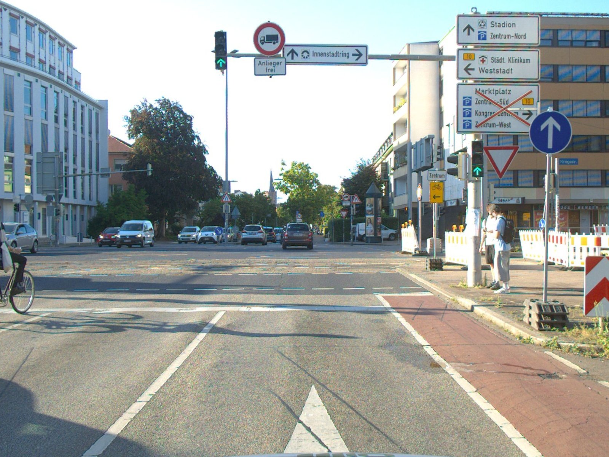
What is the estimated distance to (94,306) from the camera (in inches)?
450

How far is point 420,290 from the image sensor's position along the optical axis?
13.7 meters

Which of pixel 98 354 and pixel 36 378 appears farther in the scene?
pixel 98 354

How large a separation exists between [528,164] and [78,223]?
48.7m

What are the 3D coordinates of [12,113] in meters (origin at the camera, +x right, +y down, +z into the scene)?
(-27.31, -10.27, 57.93)

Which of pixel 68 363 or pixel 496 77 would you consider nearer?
pixel 68 363

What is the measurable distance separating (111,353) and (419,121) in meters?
54.1

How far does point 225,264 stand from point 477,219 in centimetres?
3666

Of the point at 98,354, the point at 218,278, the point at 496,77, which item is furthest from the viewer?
the point at 218,278

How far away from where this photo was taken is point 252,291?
13845mm

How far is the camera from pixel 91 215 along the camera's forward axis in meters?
77.6

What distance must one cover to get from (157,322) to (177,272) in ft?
30.7

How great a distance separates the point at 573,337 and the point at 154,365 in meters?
5.22

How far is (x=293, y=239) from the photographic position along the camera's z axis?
34.0m

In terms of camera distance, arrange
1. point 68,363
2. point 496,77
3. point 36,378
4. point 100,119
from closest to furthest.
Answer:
point 36,378 < point 68,363 < point 496,77 < point 100,119

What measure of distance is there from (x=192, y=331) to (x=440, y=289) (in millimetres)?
6892

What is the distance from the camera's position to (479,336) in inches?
330

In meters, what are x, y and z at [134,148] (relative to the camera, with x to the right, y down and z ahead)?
(-22.01, -9.86, 79.63)

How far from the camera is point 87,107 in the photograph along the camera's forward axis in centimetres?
7313

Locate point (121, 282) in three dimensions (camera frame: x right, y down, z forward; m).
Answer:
(-4.63, 1.31, 15.60)

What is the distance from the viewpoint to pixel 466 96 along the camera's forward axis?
1410 cm

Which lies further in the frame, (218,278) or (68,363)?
(218,278)

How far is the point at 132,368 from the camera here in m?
6.61
